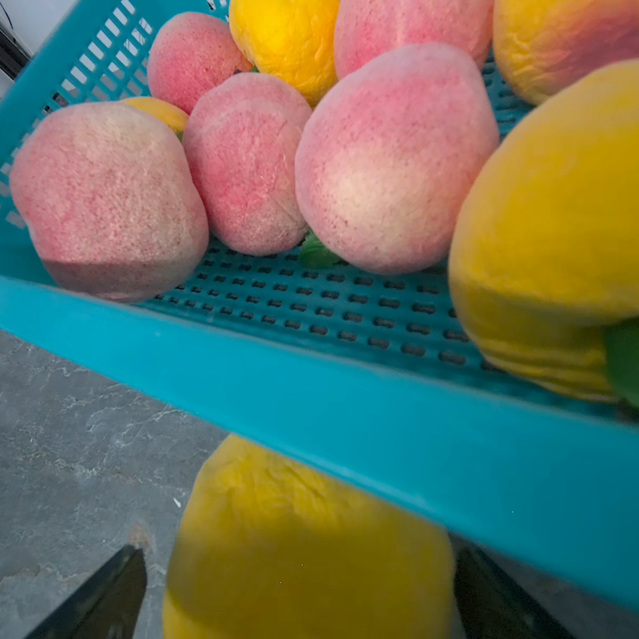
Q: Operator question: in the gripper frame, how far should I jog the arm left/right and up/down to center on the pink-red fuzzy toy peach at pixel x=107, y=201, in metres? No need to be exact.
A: 0.08 metres left, then 0.07 metres up
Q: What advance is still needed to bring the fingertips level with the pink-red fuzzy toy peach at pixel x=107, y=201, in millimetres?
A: Around 72 millimetres
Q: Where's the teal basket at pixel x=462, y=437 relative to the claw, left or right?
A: Right
